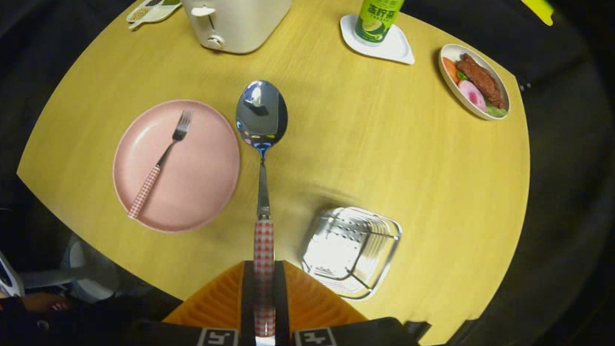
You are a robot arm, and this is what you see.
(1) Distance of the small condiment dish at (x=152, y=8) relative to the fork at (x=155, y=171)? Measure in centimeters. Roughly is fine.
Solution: about 50 cm
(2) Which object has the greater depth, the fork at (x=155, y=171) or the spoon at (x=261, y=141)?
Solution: the fork
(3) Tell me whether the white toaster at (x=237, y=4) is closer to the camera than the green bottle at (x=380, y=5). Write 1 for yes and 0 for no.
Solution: 1
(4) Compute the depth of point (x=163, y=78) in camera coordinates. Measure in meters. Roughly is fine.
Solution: about 0.34 m
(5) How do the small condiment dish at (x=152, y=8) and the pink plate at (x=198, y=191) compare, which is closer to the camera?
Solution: the pink plate
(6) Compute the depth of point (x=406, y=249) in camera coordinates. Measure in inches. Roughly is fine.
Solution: about 13 in
